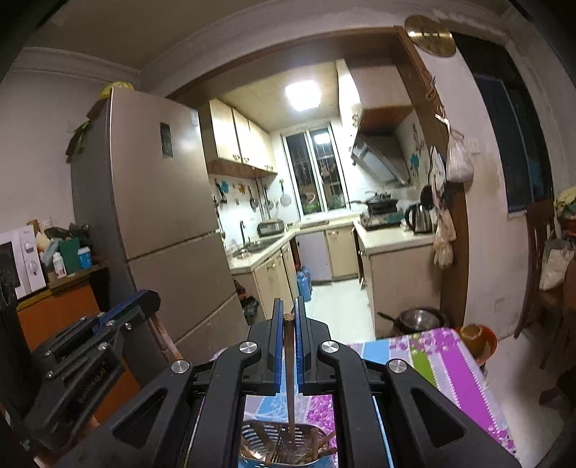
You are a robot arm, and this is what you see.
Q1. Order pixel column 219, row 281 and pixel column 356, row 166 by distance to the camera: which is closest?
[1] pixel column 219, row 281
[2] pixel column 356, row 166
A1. [1] pixel column 219, row 281

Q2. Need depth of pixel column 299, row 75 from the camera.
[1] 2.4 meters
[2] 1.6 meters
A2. [2] 1.6 meters

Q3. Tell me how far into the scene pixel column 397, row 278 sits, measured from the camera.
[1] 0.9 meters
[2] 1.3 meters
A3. [2] 1.3 meters

